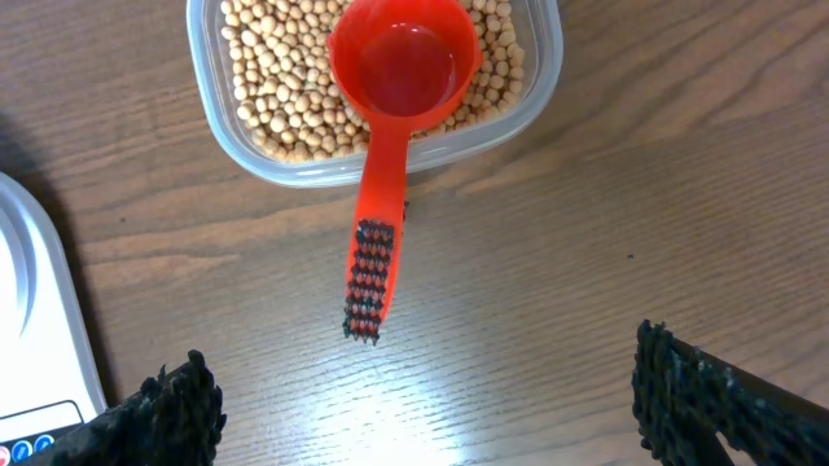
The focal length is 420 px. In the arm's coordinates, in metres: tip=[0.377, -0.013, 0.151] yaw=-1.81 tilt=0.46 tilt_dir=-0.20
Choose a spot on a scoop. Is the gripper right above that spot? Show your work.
Scoop: at (404, 51)
Going straight down, the gripper lands at: (417, 297)
Error right in the image ≈ -0.005 m
Error up in the image ≈ 0.127 m
Image right, in the arm's axes = (cos(yaw), sin(yaw)) = (cos(-1.81), sin(-1.81)) = (-0.237, -0.972)
Image up, in the arm's axes = (-sin(yaw), cos(yaw)) = (0.972, -0.237)
Move = error right × image right + error up × image up = -0.005 × (-0.237, -0.972) + 0.127 × (0.972, -0.237) = (0.125, -0.025) m
Goal = tip + move = (0.377, -0.013) + (0.125, -0.025) = (0.502, -0.038) m
Length of the move = √(0.125² + (-0.025)²) = 0.127 m
Lined up (within 0.02 m)? 0.127 ≥ 0.02, so no
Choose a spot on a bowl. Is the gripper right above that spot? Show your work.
Bowl: at (435, 150)
Going straight down, the gripper lands at: (417, 297)
Error right in the image ≈ 0.009 m
Error up in the image ≈ 0.074 m
Image right, in the arm's axes = (cos(yaw), sin(yaw)) = (cos(-1.81), sin(-1.81)) = (-0.237, -0.972)
Image up, in the arm's axes = (-sin(yaw), cos(yaw)) = (0.972, -0.237)
Move = error right × image right + error up × image up = 0.009 × (-0.237, -0.972) + 0.074 × (0.972, -0.237) = (0.070, -0.026) m
Goal = tip + move = (0.377, -0.013) + (0.070, -0.026) = (0.447, -0.039) m
Length of the move = √(0.070² + (-0.026)²) = 0.075 m
Lined up (within 0.02 m)? 0.075 ≥ 0.02, so no
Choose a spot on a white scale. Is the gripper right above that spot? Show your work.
White scale: at (53, 400)
Going straight down, the gripper lands at: (417, 297)
Error right in the image ≈ -0.209 m
Error up in the image ≈ -0.058 m
Image right, in the arm's axes = (cos(yaw), sin(yaw)) = (cos(-1.81), sin(-1.81)) = (-0.237, -0.972)
Image up, in the arm's axes = (-sin(yaw), cos(yaw)) = (0.972, -0.237)
Move = error right × image right + error up × image up = -0.209 × (-0.237, -0.972) + (-0.058) × (0.972, -0.237) = (-0.007, 0.217) m
Goal = tip + move = (0.377, -0.013) + (-0.007, 0.217) = (0.370, 0.204) m
Length of the move = √((-0.007)² + 0.217²) = 0.217 m
Lined up (within 0.02 m)? 0.217 ≥ 0.02, so no
